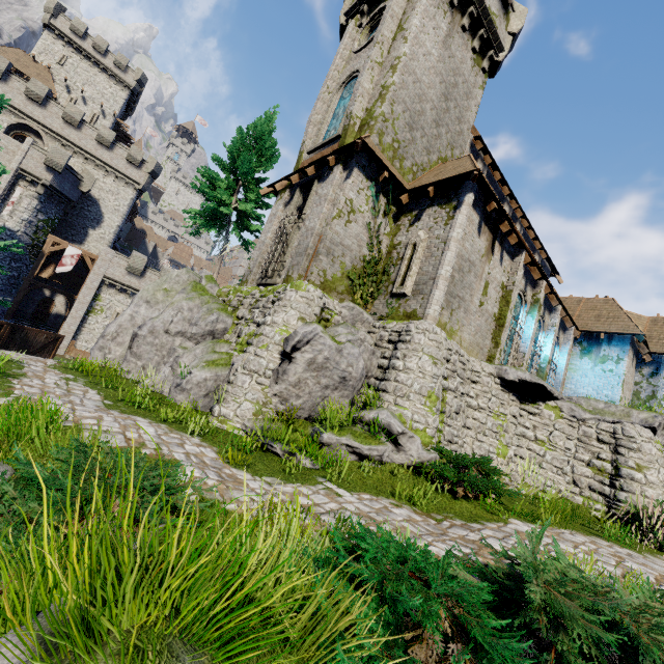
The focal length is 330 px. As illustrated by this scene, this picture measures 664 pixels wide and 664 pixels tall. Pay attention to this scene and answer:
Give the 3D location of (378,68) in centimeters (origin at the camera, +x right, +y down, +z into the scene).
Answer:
(201, -1144, 1445)

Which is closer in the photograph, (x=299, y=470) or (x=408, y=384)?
(x=299, y=470)

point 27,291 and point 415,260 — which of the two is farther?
point 27,291

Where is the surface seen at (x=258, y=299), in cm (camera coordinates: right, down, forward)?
(-282, -126, 1278)

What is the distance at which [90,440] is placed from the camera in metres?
4.69

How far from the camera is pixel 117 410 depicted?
7.43 meters

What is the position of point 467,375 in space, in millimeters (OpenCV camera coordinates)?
(4993, 1588, 12242)

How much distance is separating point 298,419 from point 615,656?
23.3ft

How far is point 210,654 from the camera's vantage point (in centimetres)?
186

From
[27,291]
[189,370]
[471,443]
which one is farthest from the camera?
[27,291]

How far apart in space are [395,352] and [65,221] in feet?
133

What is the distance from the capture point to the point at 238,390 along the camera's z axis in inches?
364

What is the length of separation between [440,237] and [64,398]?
39.3 ft

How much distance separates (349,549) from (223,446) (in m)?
4.25

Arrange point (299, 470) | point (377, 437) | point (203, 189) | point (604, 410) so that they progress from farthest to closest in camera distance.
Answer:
1. point (203, 189)
2. point (604, 410)
3. point (377, 437)
4. point (299, 470)

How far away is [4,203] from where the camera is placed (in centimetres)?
2908

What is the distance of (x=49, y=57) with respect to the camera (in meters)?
41.9

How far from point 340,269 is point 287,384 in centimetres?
531

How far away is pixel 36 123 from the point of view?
107ft

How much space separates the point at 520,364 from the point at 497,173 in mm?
10877

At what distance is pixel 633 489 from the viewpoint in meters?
10.5

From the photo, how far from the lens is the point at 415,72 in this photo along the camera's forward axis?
14398 mm

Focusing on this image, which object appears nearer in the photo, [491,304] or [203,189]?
[491,304]
